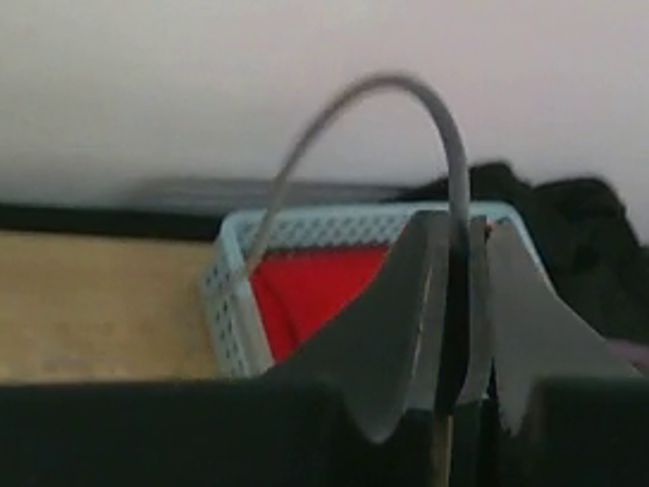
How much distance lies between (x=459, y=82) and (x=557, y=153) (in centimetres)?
18.7

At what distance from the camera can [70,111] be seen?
65.0 centimetres

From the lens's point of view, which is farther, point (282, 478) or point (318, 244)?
point (318, 244)

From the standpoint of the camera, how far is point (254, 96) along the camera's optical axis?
0.678 metres

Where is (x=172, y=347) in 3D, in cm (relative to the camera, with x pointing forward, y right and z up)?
(71.2, -10.7, -7.3)

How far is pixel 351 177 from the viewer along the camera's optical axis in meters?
0.811

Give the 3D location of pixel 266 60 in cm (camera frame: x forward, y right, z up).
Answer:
(64.4, -4.0, 12.6)

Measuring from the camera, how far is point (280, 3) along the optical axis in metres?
0.595

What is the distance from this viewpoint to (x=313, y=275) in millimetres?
726

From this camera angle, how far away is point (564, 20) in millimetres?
670

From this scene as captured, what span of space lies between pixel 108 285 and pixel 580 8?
401 mm

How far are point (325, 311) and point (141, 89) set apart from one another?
0.211 m

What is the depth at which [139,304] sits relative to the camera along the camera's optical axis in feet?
2.351

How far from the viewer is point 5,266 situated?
2.235ft

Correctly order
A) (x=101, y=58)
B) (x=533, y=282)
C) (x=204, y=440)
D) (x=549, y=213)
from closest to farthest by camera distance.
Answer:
1. (x=204, y=440)
2. (x=533, y=282)
3. (x=101, y=58)
4. (x=549, y=213)

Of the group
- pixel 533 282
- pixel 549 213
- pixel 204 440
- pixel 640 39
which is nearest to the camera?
pixel 204 440

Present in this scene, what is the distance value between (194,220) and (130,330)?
125 mm

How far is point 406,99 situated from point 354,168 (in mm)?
98

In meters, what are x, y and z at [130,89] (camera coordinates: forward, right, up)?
(0.642, -0.129, 0.104)

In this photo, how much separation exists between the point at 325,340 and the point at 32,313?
2.009 feet

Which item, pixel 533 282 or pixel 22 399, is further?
pixel 533 282

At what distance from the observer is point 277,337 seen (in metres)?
0.698

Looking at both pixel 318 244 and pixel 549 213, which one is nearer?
pixel 318 244
